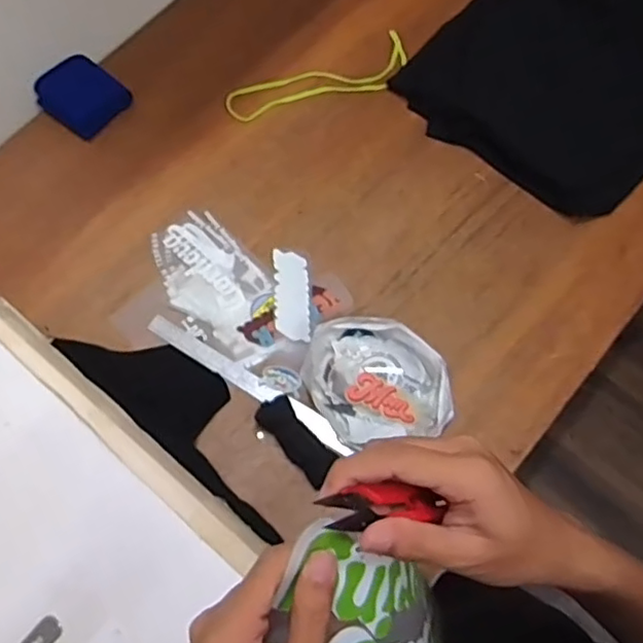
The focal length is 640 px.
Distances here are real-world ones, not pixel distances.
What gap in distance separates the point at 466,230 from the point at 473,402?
0.865 ft

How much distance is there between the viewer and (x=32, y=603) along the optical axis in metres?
0.599

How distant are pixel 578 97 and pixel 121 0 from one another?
77.2cm

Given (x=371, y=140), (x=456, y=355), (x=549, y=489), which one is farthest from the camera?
(x=549, y=489)

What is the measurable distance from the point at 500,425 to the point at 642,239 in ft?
1.194

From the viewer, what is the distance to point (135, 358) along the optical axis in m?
0.864

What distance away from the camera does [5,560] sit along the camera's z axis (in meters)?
0.611

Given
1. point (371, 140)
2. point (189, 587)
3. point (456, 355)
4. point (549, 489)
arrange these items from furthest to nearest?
point (549, 489) → point (371, 140) → point (456, 355) → point (189, 587)

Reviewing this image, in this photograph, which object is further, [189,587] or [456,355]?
[456,355]

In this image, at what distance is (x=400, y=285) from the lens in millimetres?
922

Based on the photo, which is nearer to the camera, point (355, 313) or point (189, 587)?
point (189, 587)

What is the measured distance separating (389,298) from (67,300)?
1.518 feet

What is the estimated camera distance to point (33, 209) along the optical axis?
0.952 m

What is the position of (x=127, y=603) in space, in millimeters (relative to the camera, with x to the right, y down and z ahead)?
(-190, 275, 602)

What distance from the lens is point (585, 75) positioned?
103.4cm

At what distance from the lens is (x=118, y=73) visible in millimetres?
1069

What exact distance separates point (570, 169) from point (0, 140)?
35.68 inches

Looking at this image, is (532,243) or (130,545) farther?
(532,243)

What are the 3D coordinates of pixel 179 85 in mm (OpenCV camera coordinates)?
(-236, -389, 1057)

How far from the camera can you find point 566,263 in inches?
36.52

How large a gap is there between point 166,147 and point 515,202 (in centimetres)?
54.7

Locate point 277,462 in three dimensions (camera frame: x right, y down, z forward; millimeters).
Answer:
(-58, 185, 823)

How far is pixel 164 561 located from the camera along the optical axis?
0.618 metres
